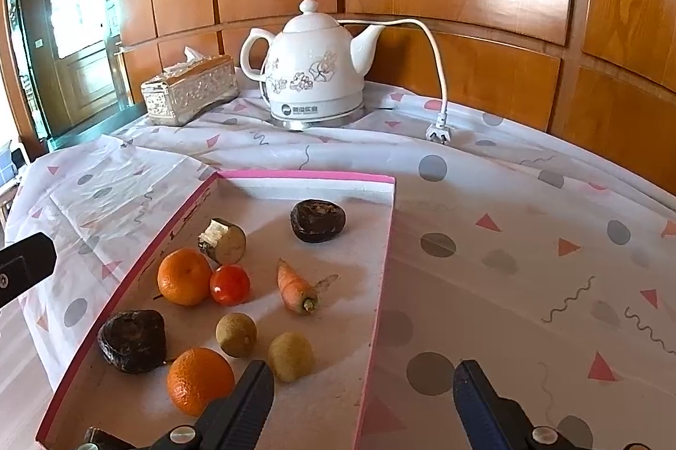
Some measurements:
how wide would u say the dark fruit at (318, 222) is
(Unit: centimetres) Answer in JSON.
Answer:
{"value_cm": 4.3}
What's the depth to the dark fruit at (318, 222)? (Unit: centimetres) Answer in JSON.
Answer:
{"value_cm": 26.8}
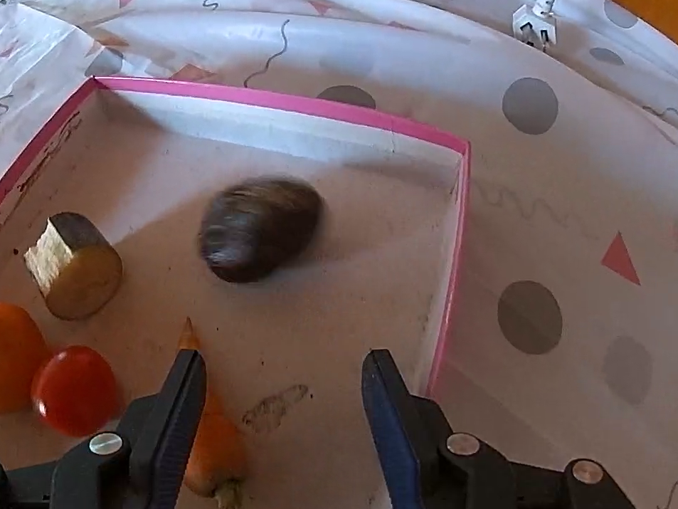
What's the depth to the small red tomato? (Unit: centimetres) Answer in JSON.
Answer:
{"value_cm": 11.8}
